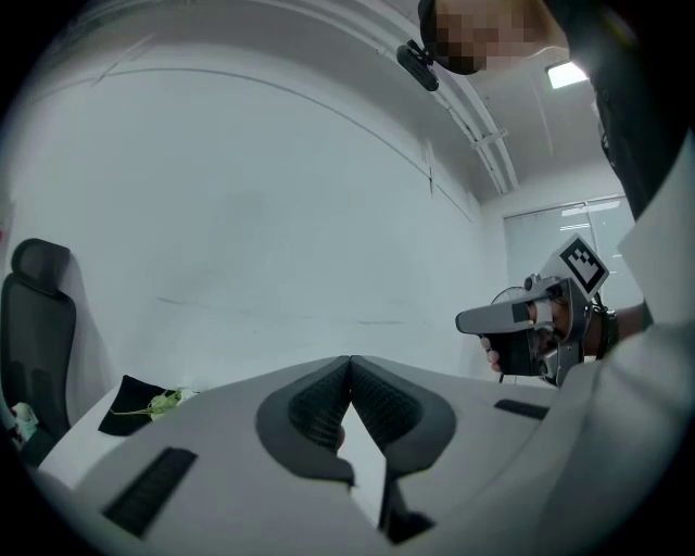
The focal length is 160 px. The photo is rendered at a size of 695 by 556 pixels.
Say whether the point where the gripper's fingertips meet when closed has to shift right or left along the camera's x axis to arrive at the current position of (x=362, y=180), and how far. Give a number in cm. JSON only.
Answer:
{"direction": "right", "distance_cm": 5.6}

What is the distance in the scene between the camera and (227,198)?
0.440 m

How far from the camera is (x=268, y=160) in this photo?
0.509 metres

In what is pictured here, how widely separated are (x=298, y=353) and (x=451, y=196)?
1698mm

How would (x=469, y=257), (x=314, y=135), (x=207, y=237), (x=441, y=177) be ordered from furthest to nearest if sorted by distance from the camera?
(x=469, y=257) > (x=441, y=177) > (x=314, y=135) > (x=207, y=237)

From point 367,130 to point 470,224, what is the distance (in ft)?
4.828

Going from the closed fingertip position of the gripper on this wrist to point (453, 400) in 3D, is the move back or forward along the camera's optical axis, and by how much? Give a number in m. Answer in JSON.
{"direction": "back", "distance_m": 0.056}

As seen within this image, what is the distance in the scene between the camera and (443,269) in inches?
43.68

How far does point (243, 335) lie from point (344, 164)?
0.822 m

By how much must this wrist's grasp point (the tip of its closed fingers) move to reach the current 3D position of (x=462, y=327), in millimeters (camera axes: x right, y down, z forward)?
(123, 4, 55)

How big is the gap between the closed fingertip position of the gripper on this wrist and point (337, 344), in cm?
56.8

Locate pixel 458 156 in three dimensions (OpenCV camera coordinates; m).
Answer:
(1.441, -1.594, 1.627)

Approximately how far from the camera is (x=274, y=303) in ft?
1.692

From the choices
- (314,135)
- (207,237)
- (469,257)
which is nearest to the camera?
(207,237)

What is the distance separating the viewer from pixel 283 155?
1.774 ft

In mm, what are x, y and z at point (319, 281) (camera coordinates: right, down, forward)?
(-110, 15, 607)

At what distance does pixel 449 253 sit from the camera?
3.831 feet

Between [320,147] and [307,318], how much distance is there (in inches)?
29.40

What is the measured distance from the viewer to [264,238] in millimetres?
507

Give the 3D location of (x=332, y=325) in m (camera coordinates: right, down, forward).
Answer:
(-0.064, 0.187, 0.627)

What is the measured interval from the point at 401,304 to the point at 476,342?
1501 millimetres

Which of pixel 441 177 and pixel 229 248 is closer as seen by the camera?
pixel 229 248

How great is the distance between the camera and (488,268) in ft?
5.576

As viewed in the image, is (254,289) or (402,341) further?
(402,341)

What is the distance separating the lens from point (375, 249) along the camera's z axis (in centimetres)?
75.8

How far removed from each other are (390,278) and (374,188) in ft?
1.547

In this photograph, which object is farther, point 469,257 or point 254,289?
point 469,257
